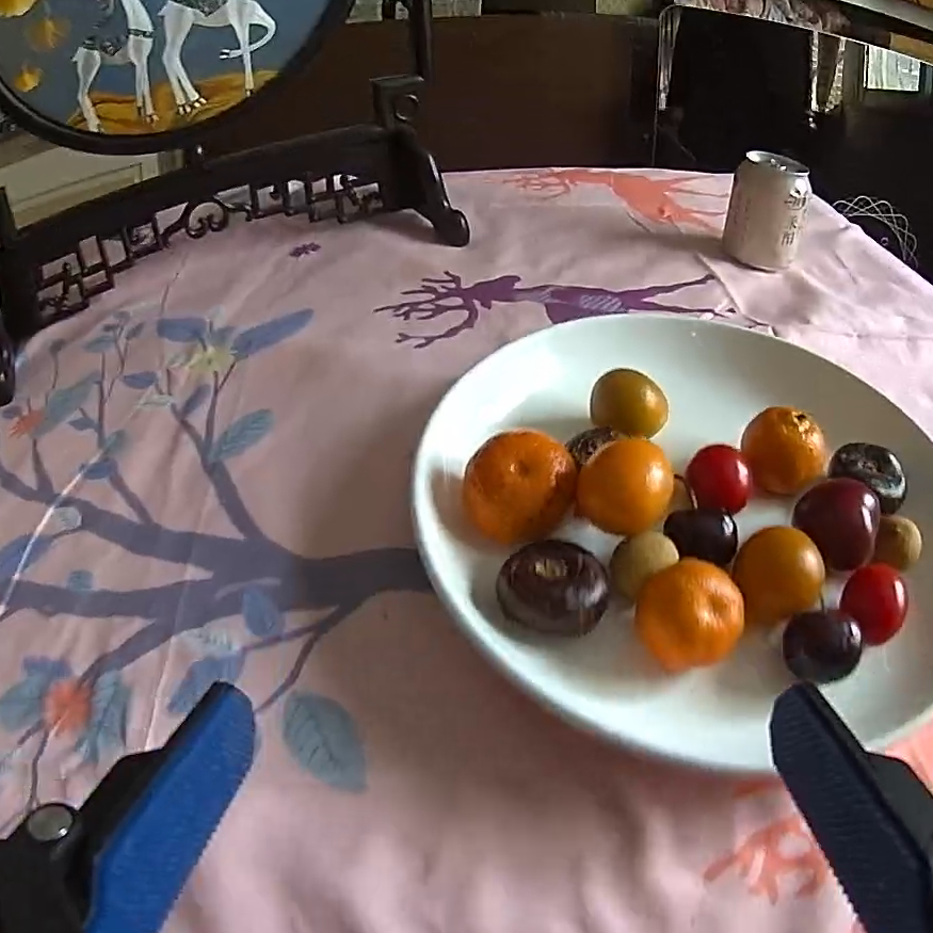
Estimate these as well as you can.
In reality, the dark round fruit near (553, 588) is four centimetres wide.
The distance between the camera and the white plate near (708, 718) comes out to twenty-one centimetres.
